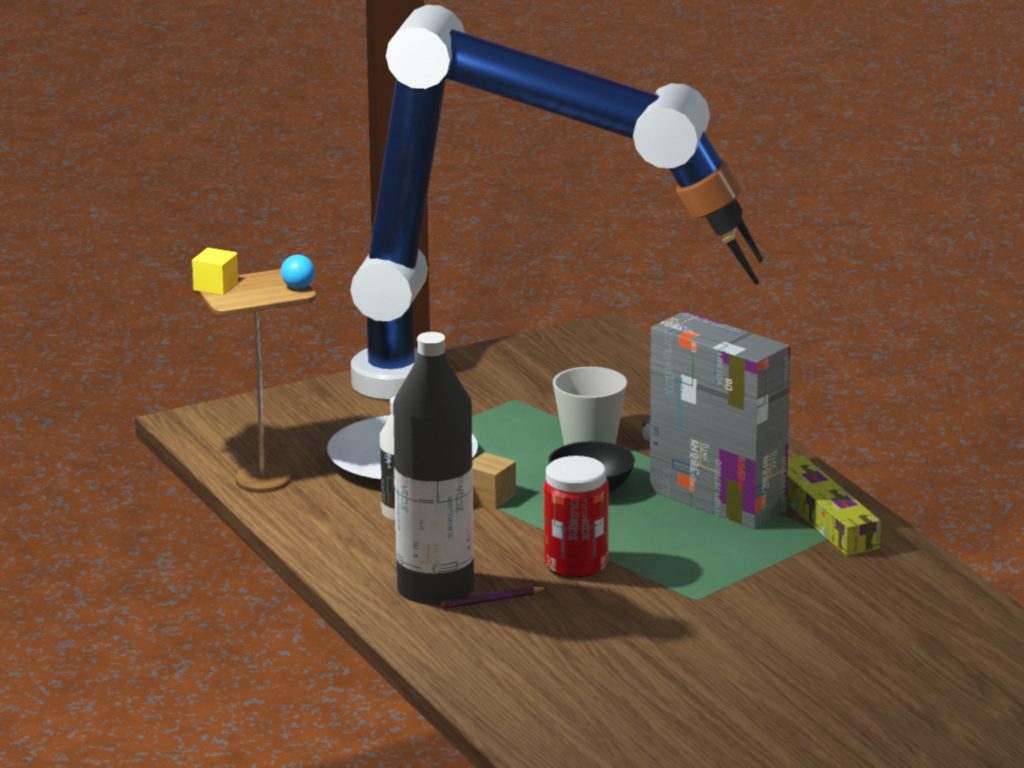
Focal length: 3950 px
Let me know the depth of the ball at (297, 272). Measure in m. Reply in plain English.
Judging by eye, the ball at (297, 272) is 4.63 m from the camera.
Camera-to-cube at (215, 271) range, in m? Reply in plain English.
The camera sees the cube at (215, 271) at a depth of 4.63 m.
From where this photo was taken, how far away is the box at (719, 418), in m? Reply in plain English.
Along the camera's viewing axis, the box at (719, 418) is 4.61 m out.
